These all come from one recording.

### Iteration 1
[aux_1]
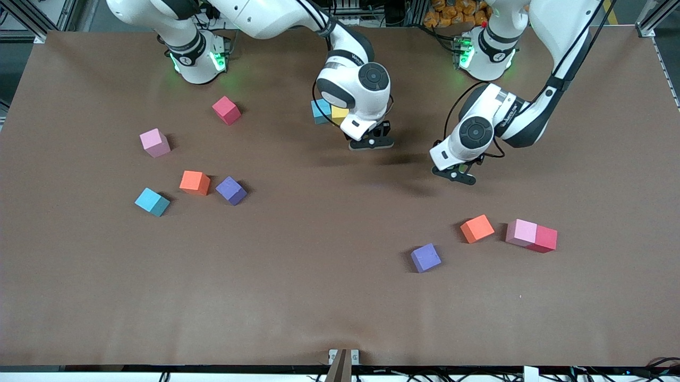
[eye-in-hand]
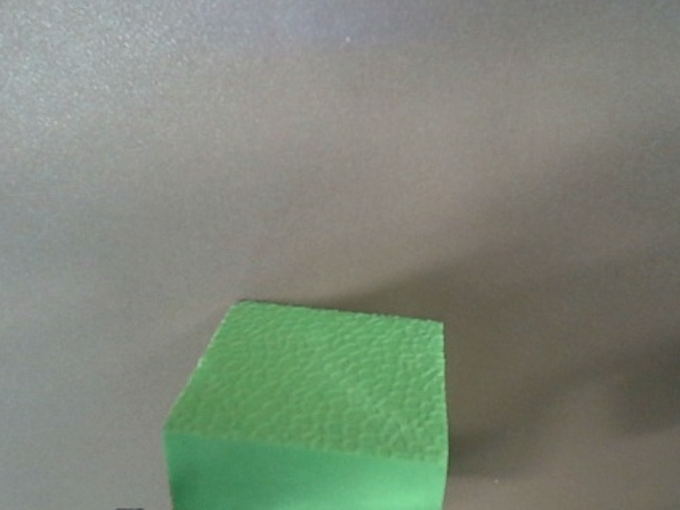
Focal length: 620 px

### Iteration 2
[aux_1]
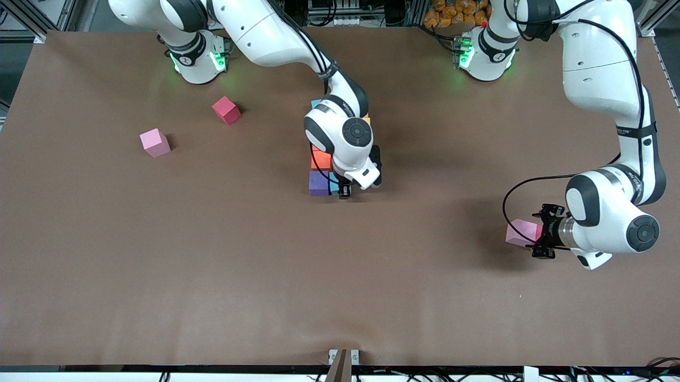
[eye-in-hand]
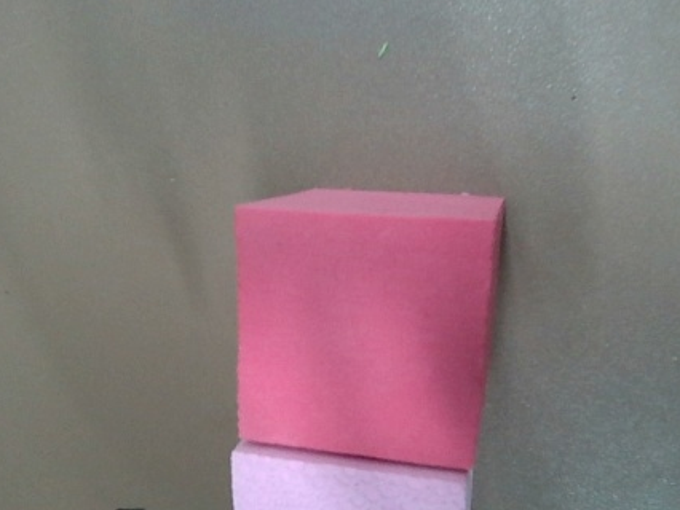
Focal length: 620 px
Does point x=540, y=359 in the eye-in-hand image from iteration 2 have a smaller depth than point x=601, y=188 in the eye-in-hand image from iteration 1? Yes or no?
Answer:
no
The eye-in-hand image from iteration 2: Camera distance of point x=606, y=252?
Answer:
about 7.1 inches
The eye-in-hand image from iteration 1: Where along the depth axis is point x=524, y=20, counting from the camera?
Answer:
about 5.7 inches
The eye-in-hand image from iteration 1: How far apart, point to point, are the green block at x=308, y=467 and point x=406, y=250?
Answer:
about 2.6 inches
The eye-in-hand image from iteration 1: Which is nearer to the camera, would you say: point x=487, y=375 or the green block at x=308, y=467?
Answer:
the green block at x=308, y=467
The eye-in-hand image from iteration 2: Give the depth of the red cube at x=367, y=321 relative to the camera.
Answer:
about 5.5 inches
